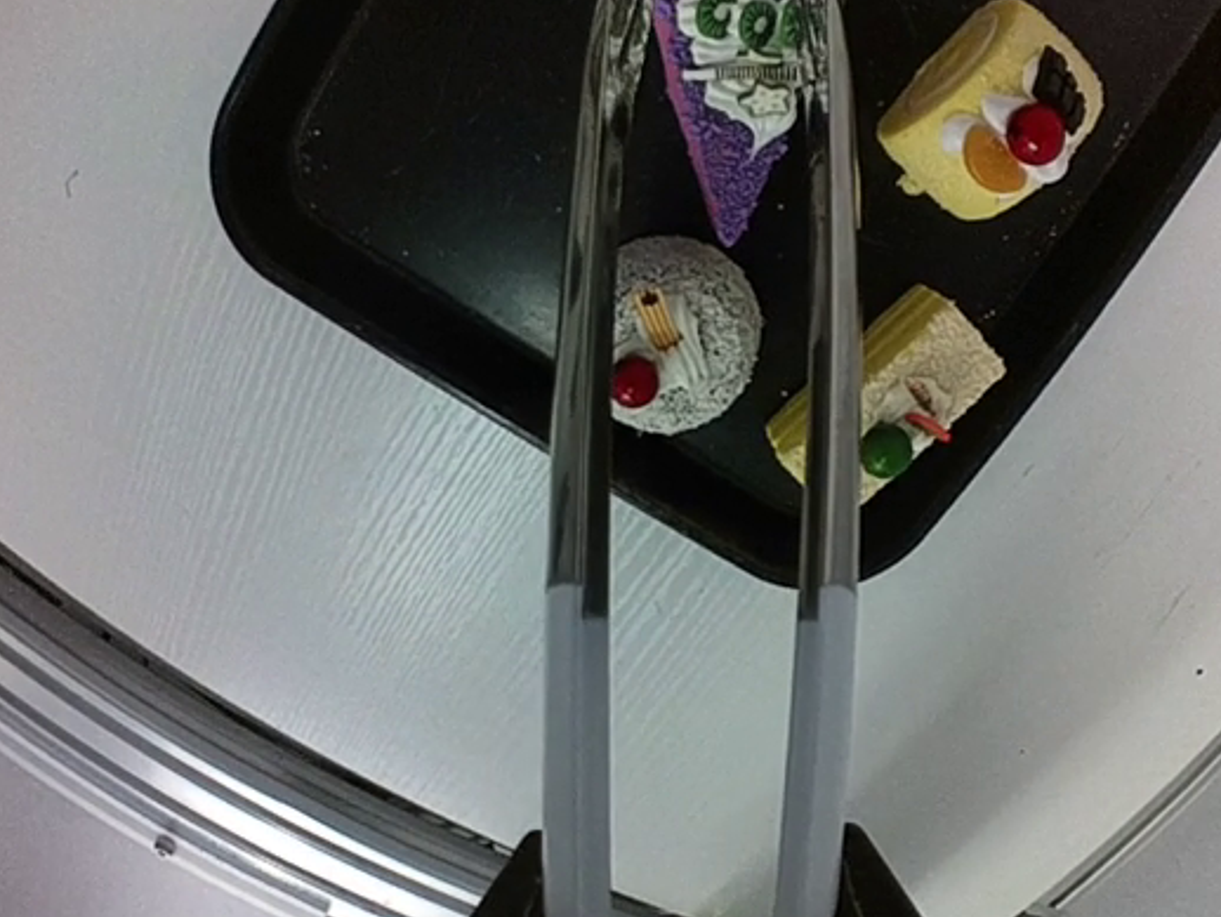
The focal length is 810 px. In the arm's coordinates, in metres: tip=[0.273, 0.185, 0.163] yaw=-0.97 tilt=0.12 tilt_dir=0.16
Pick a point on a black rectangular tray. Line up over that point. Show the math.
Black rectangular tray: at (387, 97)
Spot straight below the gripper: (665, 444)
Gap right in the image ≈ -0.078 m
Gap up in the image ≈ 0.107 m
Image right, in the arm's axes = (cos(yaw), sin(yaw)) = (cos(-0.97), sin(-0.97)) = (0.565, -0.825)
Image up, in the arm's axes = (-sin(yaw), cos(yaw)) = (0.825, 0.565)
Move = gap right * image right + gap up * image up = -0.078 * (0.565, -0.825) + 0.107 * (0.825, 0.565) = (0.044, 0.125) m
New position = tip + move = (0.273, 0.185) + (0.044, 0.125) = (0.317, 0.310) m
Distance to move = sqrt(0.044^2 + 0.125^2) = 0.133 m
Lined up before moving (within 0.02 m)? 0.133 >= 0.02, so no
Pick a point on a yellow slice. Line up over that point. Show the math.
Yellow slice: at (896, 390)
Spot straight below the gripper: (665, 444)
Gap right in the image ≈ 0.062 m
Gap up in the image ≈ 0.023 m
Image right, in the arm's axes = (cos(yaw), sin(yaw)) = (cos(-0.97), sin(-0.97)) = (0.565, -0.825)
Image up, in the arm's axes = (-sin(yaw), cos(yaw)) = (0.825, 0.565)
Move = gap right * image right + gap up * image up = 0.062 * (0.565, -0.825) + 0.023 * (0.825, 0.565) = (0.054, -0.038) m
New position = tip + move = (0.273, 0.185) + (0.054, -0.038) = (0.327, 0.147) m
Distance to move = sqrt(0.054^2 + (-0.038)^2) = 0.066 m
Lined up before moving (within 0.02 m)? 0.066 >= 0.02, so no
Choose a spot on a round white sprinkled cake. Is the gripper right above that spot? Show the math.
Round white sprinkled cake: at (682, 328)
Spot straight below the gripper: (665, 444)
Gap right in the image ≈ 0.005 m
Gap up in the image ≈ 0.040 m
Image right, in the arm's axes = (cos(yaw), sin(yaw)) = (cos(-0.97), sin(-0.97)) = (0.565, -0.825)
Image up, in the arm's axes = (-sin(yaw), cos(yaw)) = (0.825, 0.565)
Move = gap right * image right + gap up * image up = 0.005 * (0.565, -0.825) + 0.040 * (0.825, 0.565) = (0.036, 0.018) m
New position = tip + move = (0.273, 0.185) + (0.036, 0.018) = (0.309, 0.203) m
Distance to move = sqrt(0.036^2 + 0.018^2) = 0.040 m
Lined up (within 0.02 m)? 0.040 >= 0.02, so no
